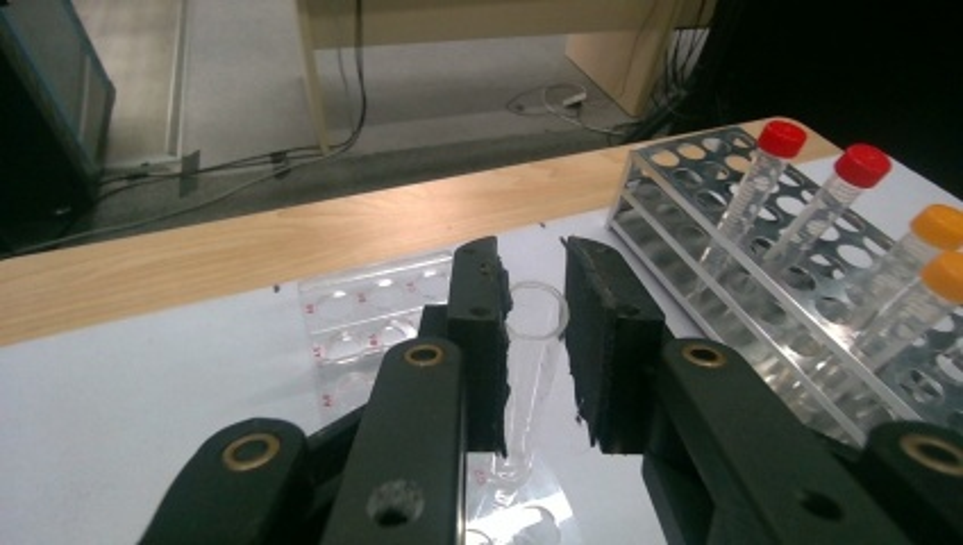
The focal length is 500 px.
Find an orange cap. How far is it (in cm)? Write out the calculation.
Position in the image: (936, 221)
Opposite edges: (936, 205), (936, 246)
Span in pixels = 246 - 205 = 41 px
Physical span: about 1.9 cm
Distance from the camera = focal length * physical span / span in pixels = 500 * 1.9 / 41 = 23.2 cm
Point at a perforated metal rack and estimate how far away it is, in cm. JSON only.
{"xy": [777, 314], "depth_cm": 27.6}
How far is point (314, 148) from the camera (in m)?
1.61
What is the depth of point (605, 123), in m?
1.87
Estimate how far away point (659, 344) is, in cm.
7.9
